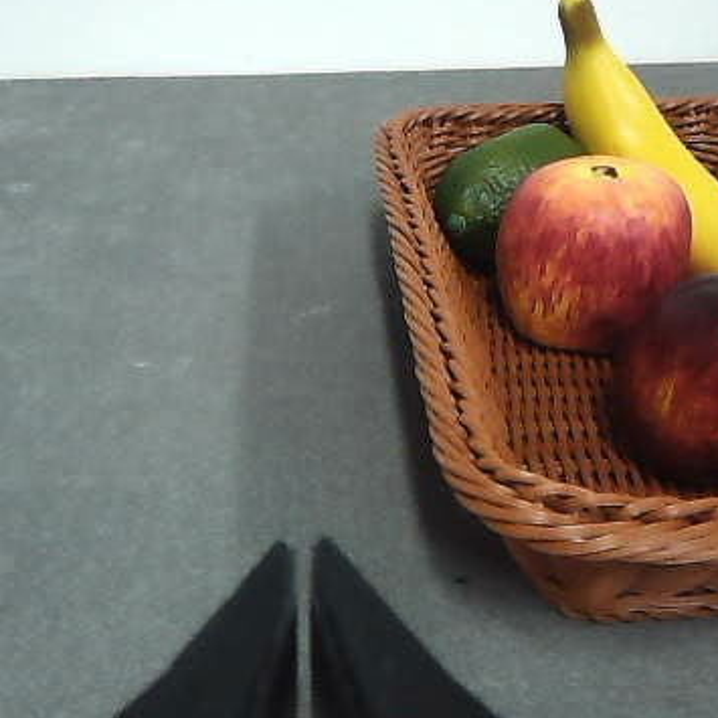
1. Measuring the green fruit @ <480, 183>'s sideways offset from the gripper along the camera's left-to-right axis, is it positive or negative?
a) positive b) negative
a
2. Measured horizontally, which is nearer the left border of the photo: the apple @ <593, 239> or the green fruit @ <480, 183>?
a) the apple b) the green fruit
b
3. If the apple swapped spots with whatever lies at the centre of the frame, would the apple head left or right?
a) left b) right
a
